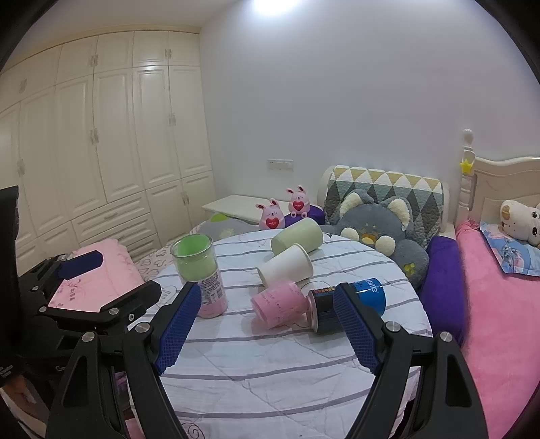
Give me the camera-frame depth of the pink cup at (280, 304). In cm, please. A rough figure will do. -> Somewhere near 29cm.
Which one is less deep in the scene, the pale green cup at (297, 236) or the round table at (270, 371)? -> The nearer one is the round table.
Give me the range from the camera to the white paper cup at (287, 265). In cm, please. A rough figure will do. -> The camera is 37cm from the white paper cup at (287, 265).
